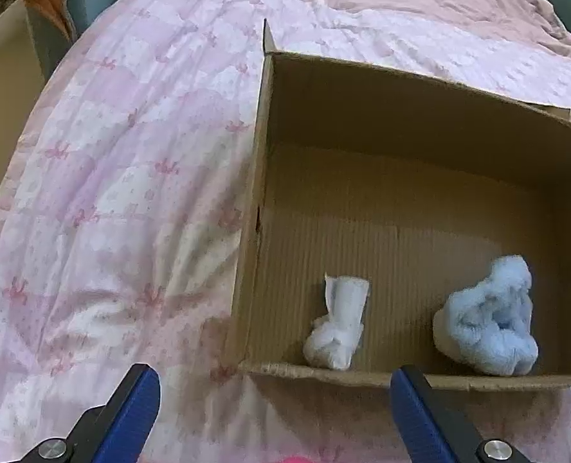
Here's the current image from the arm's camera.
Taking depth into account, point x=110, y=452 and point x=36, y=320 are twenty-five centimetres apart.
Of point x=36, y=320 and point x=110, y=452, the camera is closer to point x=110, y=452.
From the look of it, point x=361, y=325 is twenty-seven centimetres from the camera.
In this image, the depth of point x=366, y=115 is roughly twenty-seven centimetres.
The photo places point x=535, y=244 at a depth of thirty-one centimetres.
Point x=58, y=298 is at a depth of twenty-seven centimetres.
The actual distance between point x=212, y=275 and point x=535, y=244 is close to twenty-eight centimetres.
